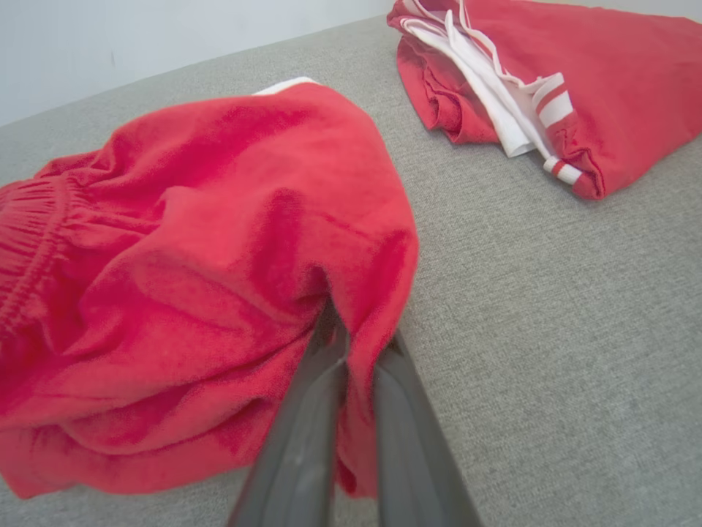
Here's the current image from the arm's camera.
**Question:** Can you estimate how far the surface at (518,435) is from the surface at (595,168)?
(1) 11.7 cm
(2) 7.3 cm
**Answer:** 1

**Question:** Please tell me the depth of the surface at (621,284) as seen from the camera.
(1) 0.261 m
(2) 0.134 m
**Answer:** 2

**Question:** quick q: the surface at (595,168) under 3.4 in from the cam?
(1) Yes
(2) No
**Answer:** 2

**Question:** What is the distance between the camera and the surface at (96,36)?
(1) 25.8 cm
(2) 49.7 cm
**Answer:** 2

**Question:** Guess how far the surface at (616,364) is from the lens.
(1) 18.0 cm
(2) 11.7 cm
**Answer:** 2

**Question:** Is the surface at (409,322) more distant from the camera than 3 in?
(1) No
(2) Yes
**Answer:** 2

